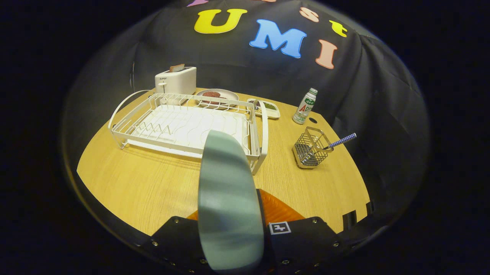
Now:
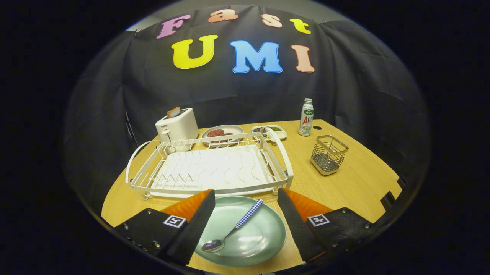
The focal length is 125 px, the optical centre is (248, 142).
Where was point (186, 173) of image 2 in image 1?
[166, 125]
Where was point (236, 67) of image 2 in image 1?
[254, 41]
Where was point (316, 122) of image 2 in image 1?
[314, 114]
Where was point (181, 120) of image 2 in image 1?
[181, 75]
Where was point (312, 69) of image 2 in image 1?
[331, 66]
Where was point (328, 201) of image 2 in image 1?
[294, 194]
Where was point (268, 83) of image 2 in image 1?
[281, 64]
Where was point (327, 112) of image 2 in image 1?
[328, 110]
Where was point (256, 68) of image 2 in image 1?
[274, 48]
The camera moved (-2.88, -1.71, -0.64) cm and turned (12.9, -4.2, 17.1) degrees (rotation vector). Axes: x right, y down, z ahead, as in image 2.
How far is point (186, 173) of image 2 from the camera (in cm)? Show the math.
Match in image 1: (166, 125)
Lens distortion: too large to triangulate
Depth by eye ≈ 36.4 cm
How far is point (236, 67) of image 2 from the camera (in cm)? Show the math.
Match in image 1: (254, 41)
Lens distortion: too large to triangulate
Depth by eye ≈ 68.3 cm
